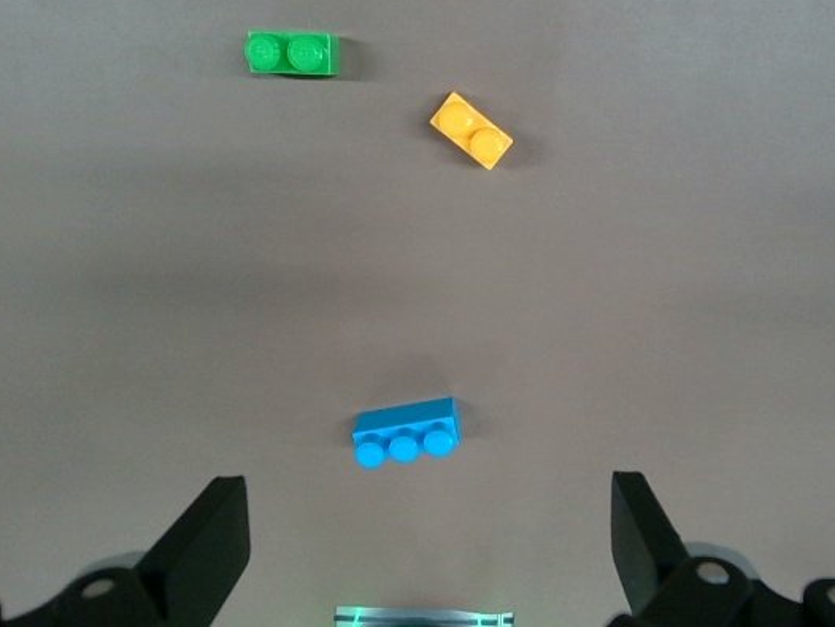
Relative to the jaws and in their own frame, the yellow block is 1 centimeter to the right, 13 centimeters up and 34 centimeters forward.
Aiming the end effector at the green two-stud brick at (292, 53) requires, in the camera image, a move up.
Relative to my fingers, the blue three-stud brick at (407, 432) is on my left.
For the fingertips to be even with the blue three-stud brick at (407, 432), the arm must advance 38 centimeters.
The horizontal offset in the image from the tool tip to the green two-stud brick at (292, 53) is 13 centimeters to the left.
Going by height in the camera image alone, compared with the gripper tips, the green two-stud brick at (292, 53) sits higher.
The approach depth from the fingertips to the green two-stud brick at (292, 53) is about 32 centimeters.
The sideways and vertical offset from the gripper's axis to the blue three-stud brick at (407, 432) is 5 centimeters to the left and 13 centimeters down.
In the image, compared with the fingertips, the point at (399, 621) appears lower.
